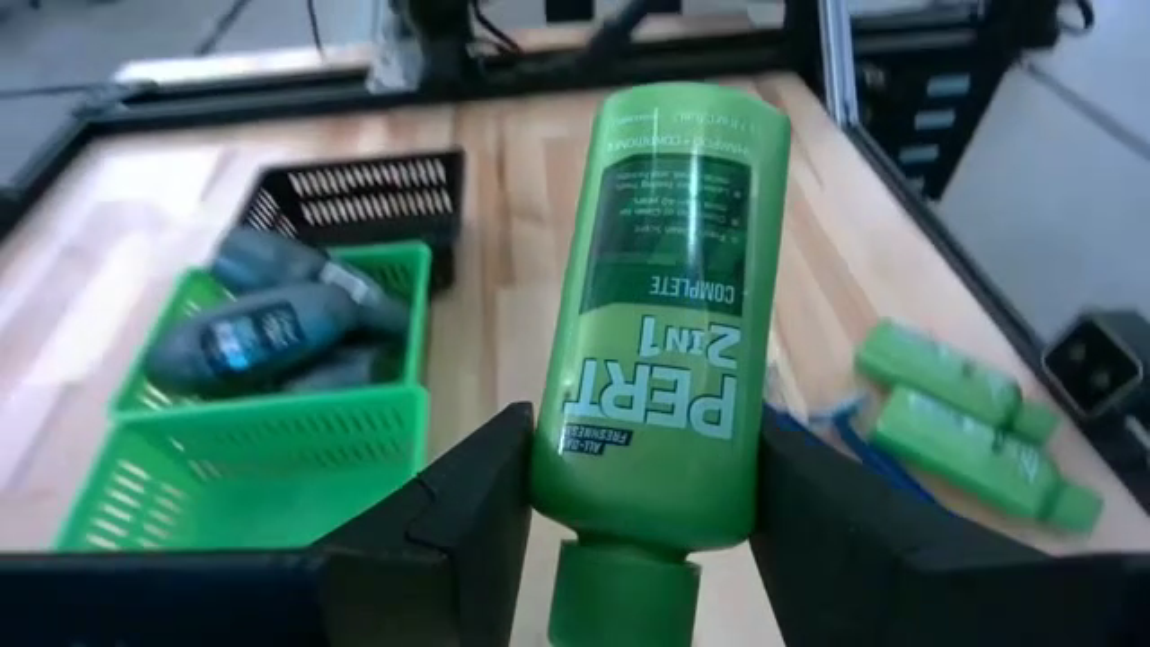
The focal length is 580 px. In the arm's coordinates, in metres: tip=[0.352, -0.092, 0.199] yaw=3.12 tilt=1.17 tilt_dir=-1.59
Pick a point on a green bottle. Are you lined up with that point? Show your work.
Green bottle: at (665, 308)
Going straight down, the gripper lands at: (633, 431)
Gap right in the image: about 0.004 m
Gap up in the image: about 0.002 m
Image right, in the arm's axes = (cos(yaw), sin(yaw)) = (cos(3.12), sin(3.12)) = (-1.000, 0.022)
Image up, in the arm's axes = (-sin(yaw), cos(yaw)) = (-0.022, -1.000)
Move = gap right * image right + gap up * image up = 0.004 * (-1.000, 0.022) + 0.002 * (-0.022, -1.000) = (-0.004, -0.002) m
Target = tip + move = (0.352, -0.092) + (-0.004, -0.002) = (0.348, -0.094) m
Distance to move = sqrt((-0.004)^2 + (-0.002)^2) = 0.004 m
Lined up (within 0.02 m)? 0.004 < 0.02, so yes
